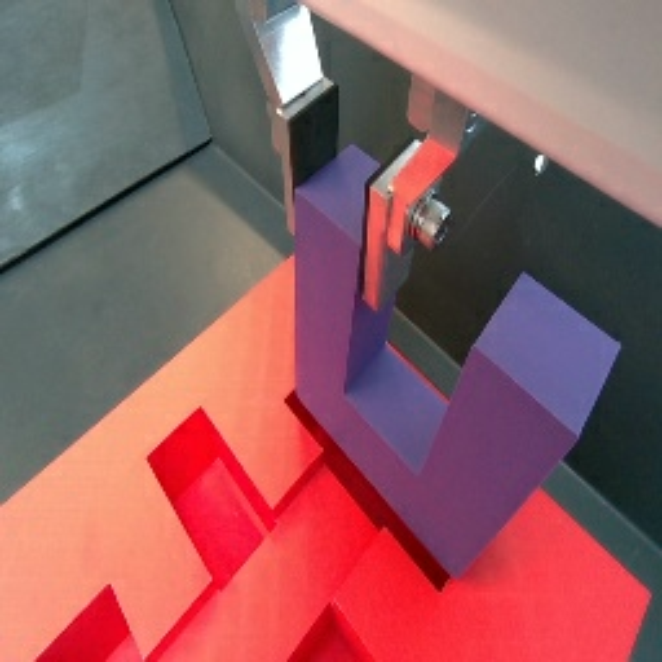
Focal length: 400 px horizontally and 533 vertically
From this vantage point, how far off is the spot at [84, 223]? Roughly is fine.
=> 38 centimetres.
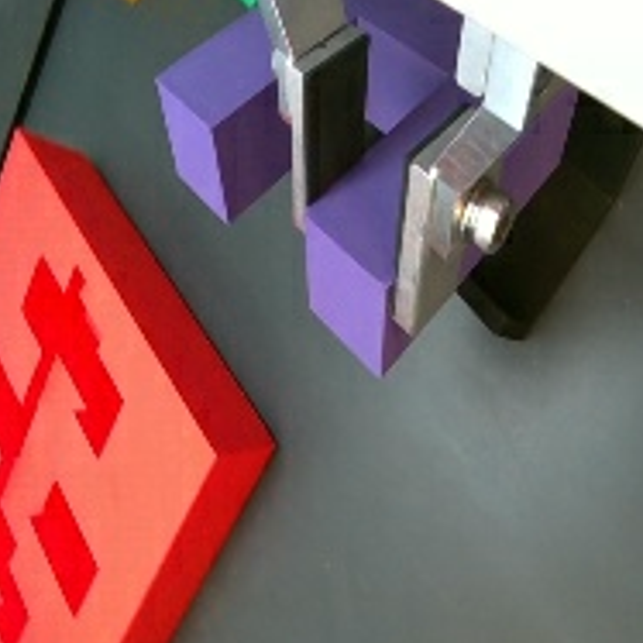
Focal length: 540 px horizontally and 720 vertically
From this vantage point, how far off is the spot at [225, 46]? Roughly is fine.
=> 20 centimetres.
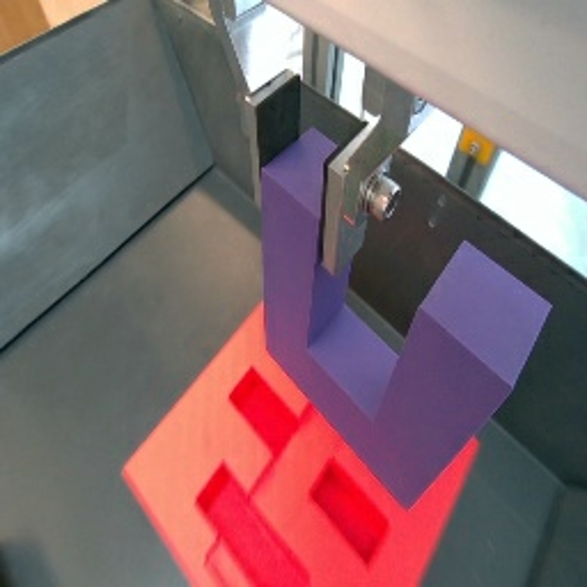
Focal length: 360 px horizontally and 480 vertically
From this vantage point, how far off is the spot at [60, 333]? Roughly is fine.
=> 43 centimetres.
